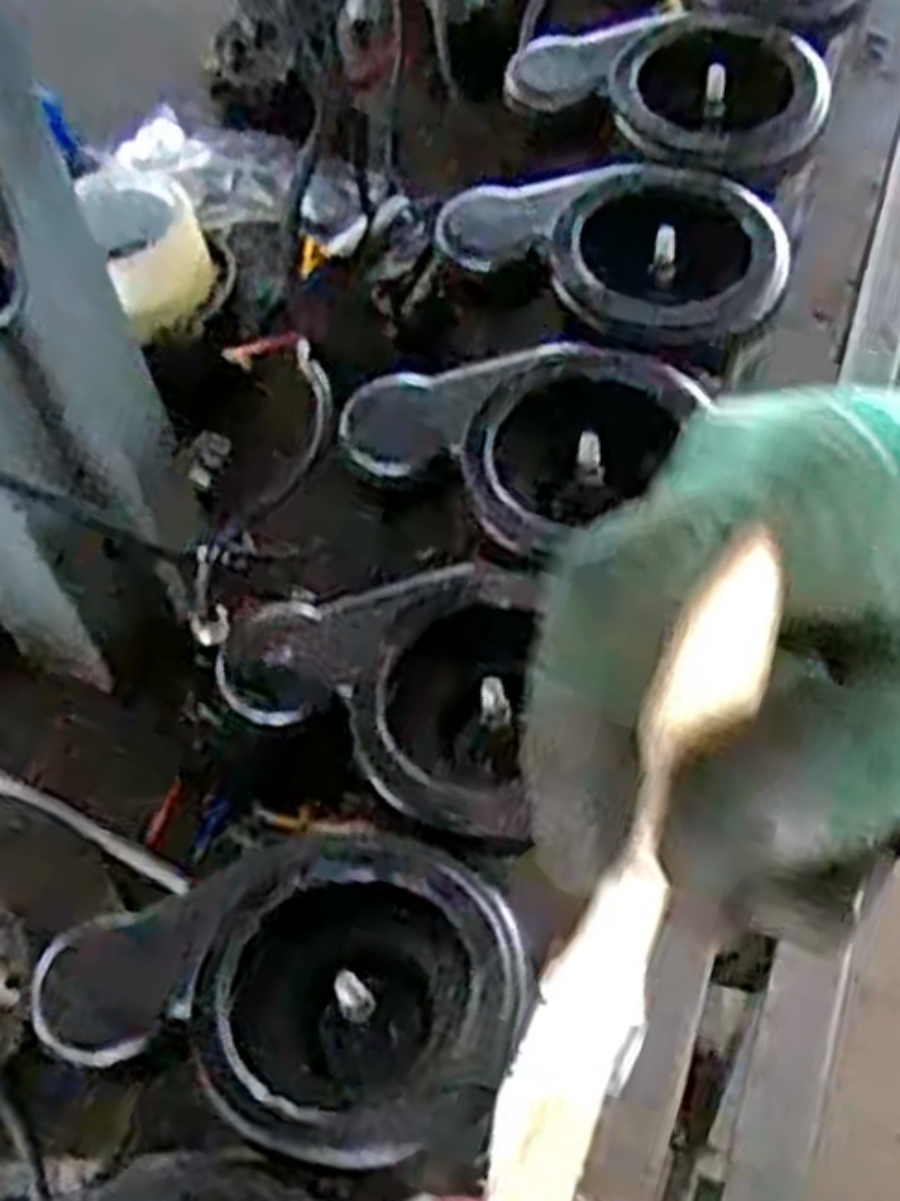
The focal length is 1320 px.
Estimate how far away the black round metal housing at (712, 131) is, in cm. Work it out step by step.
Edges: (514, 55), (827, 121)
Real span: about 17.0 cm
Span in the image = sqrt((827 - 514)^2 + (121 - 55)^2) = 320 px
Depth = focal length * real span / span in the image = 1320 * 17.0 / 320 = 70.1 cm
